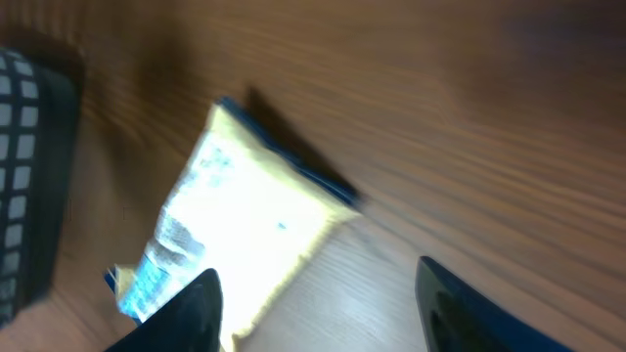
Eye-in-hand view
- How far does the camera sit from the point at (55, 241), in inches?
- Approximately 16.2 in
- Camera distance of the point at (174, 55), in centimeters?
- Approximately 30.7 cm
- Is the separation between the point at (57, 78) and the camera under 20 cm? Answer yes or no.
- No
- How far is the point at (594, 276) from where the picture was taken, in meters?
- Approximately 0.181 m
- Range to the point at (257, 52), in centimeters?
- Approximately 26.7 cm
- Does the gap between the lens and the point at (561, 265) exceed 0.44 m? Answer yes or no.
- No
